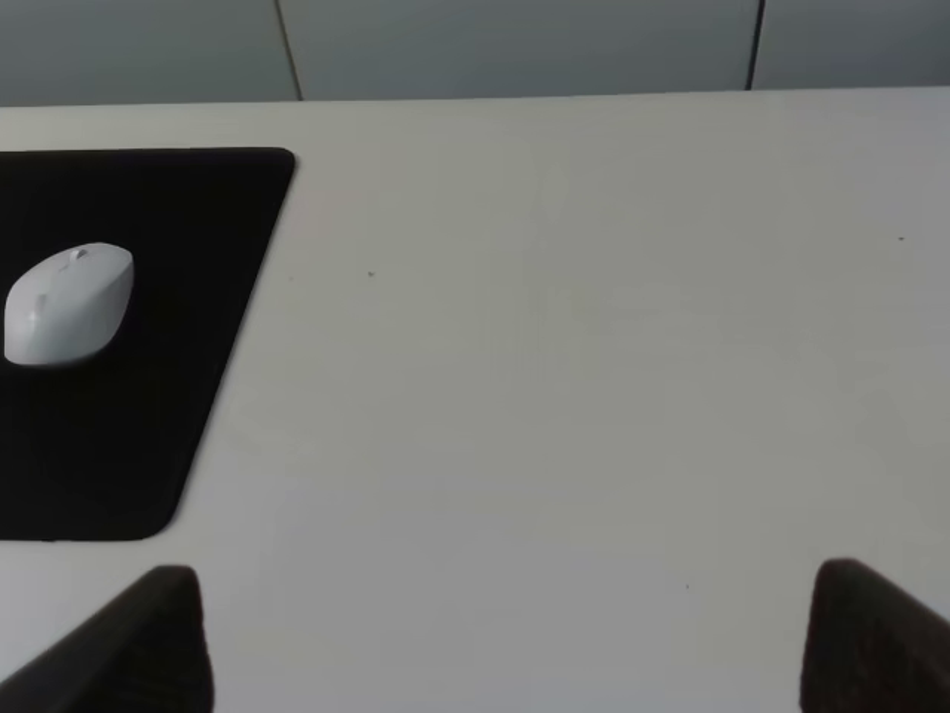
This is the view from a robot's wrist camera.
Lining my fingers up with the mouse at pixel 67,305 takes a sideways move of 22 centimeters left.
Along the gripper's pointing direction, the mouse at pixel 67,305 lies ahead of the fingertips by 38 centimeters.
